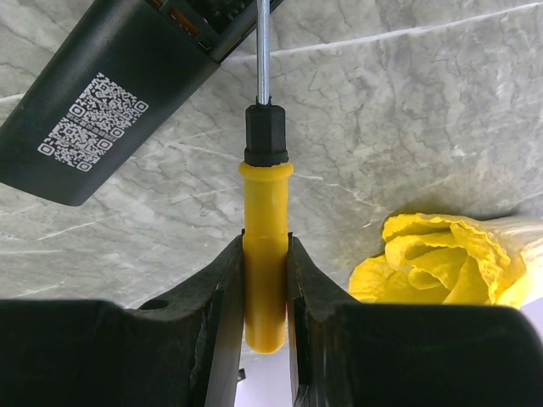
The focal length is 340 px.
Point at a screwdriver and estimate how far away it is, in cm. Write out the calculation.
Pixel: (266, 169)
Endpoints: (243, 176), (288, 176)
Size in pixels = 288 − 243 = 45 px
True size ≈ 1.5 cm
Distance = focal length × true size / size in pixels = 340 × 1.5 / 45 = 11.3 cm
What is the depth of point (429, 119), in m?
0.190
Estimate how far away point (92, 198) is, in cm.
16.4
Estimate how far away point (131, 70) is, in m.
0.107
